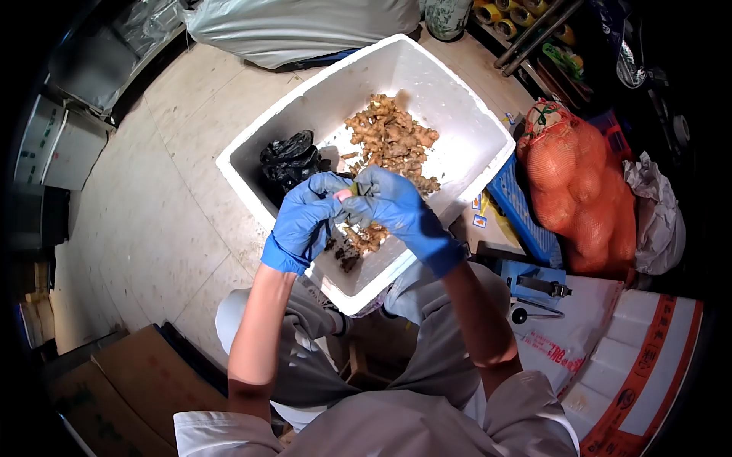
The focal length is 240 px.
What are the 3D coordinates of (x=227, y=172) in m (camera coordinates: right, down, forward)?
(-0.291, -0.131, 0.424)

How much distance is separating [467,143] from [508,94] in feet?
1.89

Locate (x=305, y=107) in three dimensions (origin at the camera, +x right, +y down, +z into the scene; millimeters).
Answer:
(-140, -302, 486)

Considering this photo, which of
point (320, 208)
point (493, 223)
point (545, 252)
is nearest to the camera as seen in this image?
point (320, 208)

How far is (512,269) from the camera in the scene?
0.50m

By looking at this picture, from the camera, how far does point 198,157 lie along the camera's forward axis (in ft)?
2.29

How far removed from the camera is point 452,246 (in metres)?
0.23

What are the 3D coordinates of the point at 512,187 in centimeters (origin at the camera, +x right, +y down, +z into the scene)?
(47.0, -14.8, 62.7)

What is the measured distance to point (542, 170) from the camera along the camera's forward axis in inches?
17.46

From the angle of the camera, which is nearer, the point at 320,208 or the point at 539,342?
the point at 320,208

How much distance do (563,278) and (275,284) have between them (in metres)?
0.74

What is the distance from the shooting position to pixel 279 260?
0.23 metres

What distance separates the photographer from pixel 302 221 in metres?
0.22

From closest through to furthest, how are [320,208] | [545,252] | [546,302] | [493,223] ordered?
[320,208] → [546,302] → [545,252] → [493,223]

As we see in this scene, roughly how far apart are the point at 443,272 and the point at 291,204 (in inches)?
7.07

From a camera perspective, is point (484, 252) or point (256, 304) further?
point (484, 252)

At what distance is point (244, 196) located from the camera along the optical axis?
42.6 cm

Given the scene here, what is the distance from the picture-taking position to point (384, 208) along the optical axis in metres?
0.23

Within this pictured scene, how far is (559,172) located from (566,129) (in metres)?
0.16

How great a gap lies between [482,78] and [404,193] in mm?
987

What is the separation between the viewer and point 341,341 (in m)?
0.74

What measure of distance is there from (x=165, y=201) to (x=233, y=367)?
0.81 metres

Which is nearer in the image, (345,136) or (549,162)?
(549,162)
